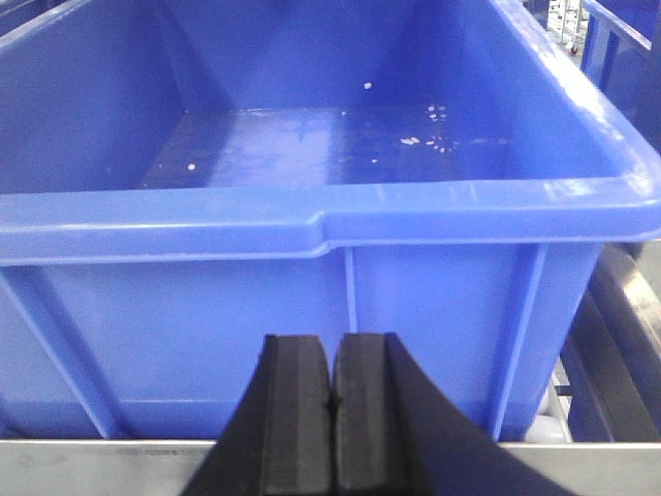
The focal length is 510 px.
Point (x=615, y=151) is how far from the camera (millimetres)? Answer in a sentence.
The range from the camera to point (x=615, y=151) is 183 mm.
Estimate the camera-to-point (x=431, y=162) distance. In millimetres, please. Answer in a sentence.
In this image, the depth of point (x=431, y=162) is roughly 503 mm.
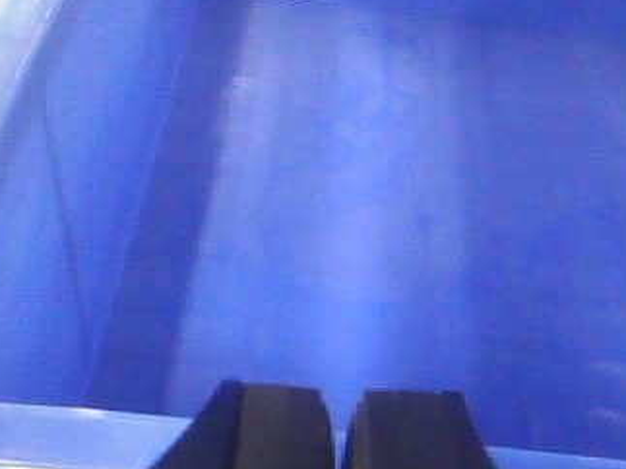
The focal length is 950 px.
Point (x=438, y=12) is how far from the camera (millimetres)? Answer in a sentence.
The range from the camera to point (x=438, y=12) is 635 mm.
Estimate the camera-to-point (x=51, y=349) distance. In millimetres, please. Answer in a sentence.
In this image, the depth of point (x=51, y=349) is roughly 342 mm.
